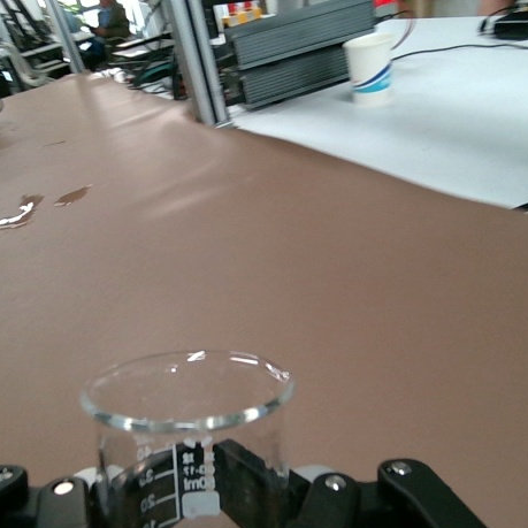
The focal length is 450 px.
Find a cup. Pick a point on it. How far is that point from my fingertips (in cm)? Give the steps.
Where the fingertips would meet: at (211, 439), depth ≈ 16.4 cm
Cup: at (369, 51), depth ≈ 61.5 cm
Ahead = object depth - fingertip depth = 61.5 - 16.4 = 45.1 cm
Right of the fingertips ≈ 19.0 cm
Down from the fingertips ≈ -37.5 cm
Total distance = sqrt(ahead^2 + right^2 + down^2) = sqrt(45.1^2 + 19.0^2 + (-37.5)^2) = 61.7 cm
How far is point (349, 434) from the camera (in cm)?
22.6
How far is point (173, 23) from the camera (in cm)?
60.7
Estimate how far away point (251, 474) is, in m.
0.102
